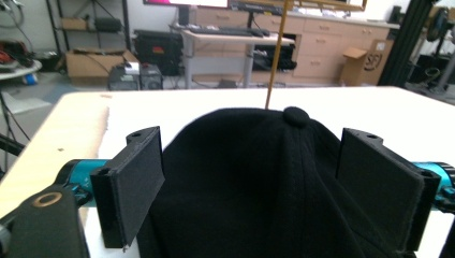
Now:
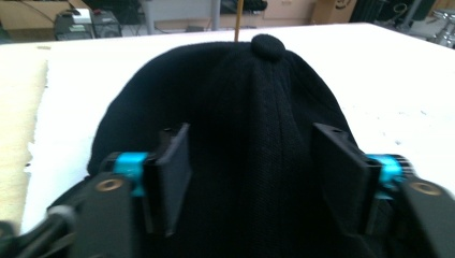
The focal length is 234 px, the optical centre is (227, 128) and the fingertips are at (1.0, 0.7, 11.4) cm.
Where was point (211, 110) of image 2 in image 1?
[246, 162]
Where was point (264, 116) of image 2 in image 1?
[291, 170]
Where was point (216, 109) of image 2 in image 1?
[250, 162]
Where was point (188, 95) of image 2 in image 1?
[227, 148]
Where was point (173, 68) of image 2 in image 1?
[216, 125]
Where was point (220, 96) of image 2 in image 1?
[254, 151]
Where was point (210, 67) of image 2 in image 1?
[249, 128]
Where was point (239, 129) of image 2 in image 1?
[269, 181]
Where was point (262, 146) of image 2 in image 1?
[289, 193]
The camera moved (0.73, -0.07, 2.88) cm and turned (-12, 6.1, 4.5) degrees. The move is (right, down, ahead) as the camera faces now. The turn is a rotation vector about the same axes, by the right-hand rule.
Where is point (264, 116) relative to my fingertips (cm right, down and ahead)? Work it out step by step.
In image 1: (291, 170)
Lens distortion: small
Corrected for the turn = (291, 170) rotated by (12, -6.1, -4.5) degrees = (265, 116)
Shift in x = 265 - 264 = 1 px, too small to triangulate
Estimated depth ≈ 12.2 cm
Right of the camera = (x - centre x) × depth / focal length = (264 - 227) × 12.2 / 234 = 1.9 cm
Down from the camera = (y - centre y) × depth / focal length = (116 - 128) × 12.2 / 234 = -0.6 cm
From the fingertips = (right, down, depth) - fingertips = (1.9, -0.6, 12.2) - (1.0, 0.7, 11.4) = (0.9, -1.3, 0.8) cm
Is that point where the fingertips would close? maybe
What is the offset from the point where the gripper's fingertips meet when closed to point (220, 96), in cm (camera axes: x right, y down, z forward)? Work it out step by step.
In image 1: (254, 151)
Lens distortion: small
Corrected for the turn = (254, 151) rotated by (12, -6.1, -4.5) degrees = (229, 101)
Shift in x = 229 - 220 = 9 px, too small to triangulate
Estimated depth ≈ 13.5 cm
Right of the camera = (x - centre x) × depth / focal length = (220 - 227) × 13.5 / 234 = -0.4 cm
Down from the camera = (y - centre y) × depth / focal length = (96 - 128) × 13.5 / 234 = -1.8 cm
From the fingertips = (right, down, depth) - fingertips = (-0.4, -1.8, 13.5) - (1.0, 0.7, 11.4) = (-1.4, -2.5, 2.1) cm
Is that point where the fingertips would close? no
